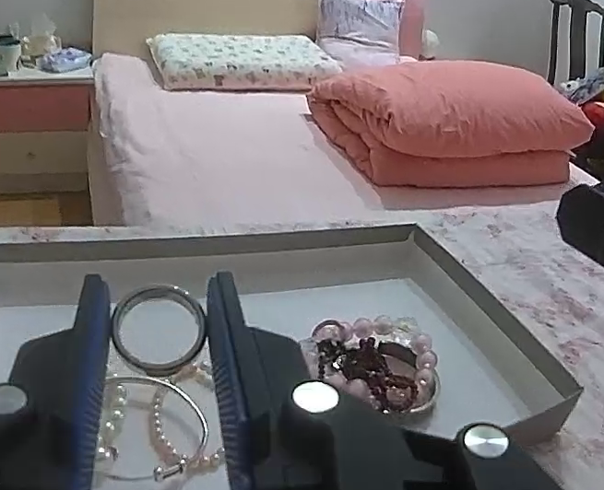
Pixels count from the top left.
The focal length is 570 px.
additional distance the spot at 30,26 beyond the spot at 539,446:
1.60m.
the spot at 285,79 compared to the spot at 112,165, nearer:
The spot at 112,165.
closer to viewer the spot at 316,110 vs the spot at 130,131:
The spot at 130,131.
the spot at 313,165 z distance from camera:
1.42m.
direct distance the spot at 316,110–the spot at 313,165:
0.33m.
